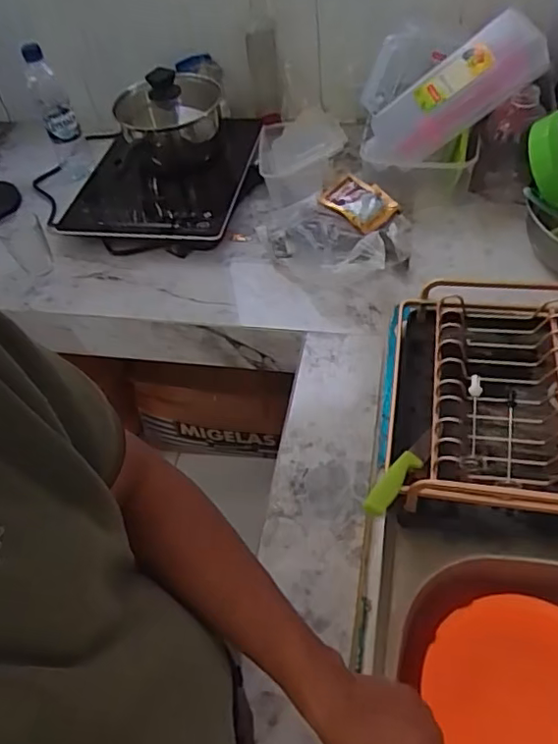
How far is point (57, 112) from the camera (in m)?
0.94
